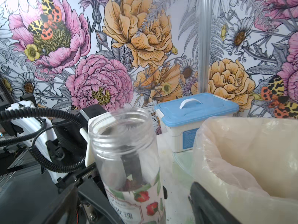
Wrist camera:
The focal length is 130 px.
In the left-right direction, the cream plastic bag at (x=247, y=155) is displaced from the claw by 29.8 cm right.
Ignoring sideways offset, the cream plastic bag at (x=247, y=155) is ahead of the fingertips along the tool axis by 19.1 cm.
